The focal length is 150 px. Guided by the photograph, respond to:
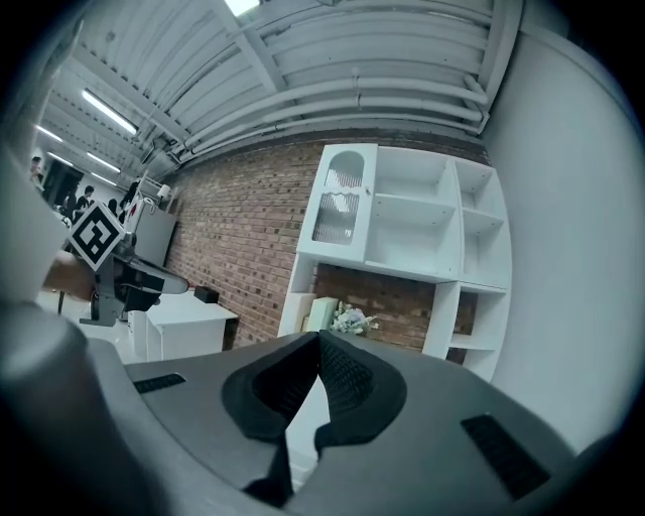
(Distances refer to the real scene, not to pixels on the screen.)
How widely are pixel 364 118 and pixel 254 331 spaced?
2.00 metres

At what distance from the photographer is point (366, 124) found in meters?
1.12

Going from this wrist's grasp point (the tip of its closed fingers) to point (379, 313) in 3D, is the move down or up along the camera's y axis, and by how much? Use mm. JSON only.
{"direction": "down", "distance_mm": 281}

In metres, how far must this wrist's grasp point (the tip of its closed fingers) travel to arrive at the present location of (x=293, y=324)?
0.57

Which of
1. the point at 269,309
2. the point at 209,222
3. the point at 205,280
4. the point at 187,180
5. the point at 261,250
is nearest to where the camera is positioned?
the point at 269,309

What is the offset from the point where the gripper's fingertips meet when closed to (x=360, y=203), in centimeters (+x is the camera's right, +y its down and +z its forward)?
(18.0, -28.5, 53.5)

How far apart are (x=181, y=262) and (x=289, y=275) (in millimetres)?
1476

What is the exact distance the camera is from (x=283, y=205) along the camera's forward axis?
45.49 inches

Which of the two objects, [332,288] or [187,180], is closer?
[332,288]

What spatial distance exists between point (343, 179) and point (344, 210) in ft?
0.55

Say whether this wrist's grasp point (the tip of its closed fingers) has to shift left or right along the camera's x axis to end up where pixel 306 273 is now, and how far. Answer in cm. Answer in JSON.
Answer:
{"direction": "left", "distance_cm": 6.9}

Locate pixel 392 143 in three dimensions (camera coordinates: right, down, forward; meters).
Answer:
(0.587, -0.919, 1.021)

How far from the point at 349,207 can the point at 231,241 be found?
3.564 ft

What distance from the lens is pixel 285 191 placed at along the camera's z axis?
3.875 feet

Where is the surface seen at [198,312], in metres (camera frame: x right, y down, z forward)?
(-0.826, 0.386, 0.830)

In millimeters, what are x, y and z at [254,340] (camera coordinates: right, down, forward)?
(-486, 619, 985)

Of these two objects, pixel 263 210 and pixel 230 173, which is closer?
pixel 263 210

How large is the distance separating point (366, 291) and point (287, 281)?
51.2cm

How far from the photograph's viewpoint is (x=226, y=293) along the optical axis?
3.729 ft

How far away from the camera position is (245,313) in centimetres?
104.9

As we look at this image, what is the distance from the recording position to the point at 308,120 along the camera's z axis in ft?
3.73

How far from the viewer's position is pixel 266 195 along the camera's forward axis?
48.60 inches

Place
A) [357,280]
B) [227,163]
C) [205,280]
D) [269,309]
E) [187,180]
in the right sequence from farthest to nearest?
1. [187,180]
2. [227,163]
3. [205,280]
4. [269,309]
5. [357,280]

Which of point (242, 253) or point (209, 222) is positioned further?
point (209, 222)

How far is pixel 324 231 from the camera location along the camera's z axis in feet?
2.21

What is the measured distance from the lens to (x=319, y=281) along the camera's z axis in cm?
94.6

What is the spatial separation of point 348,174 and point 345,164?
74mm
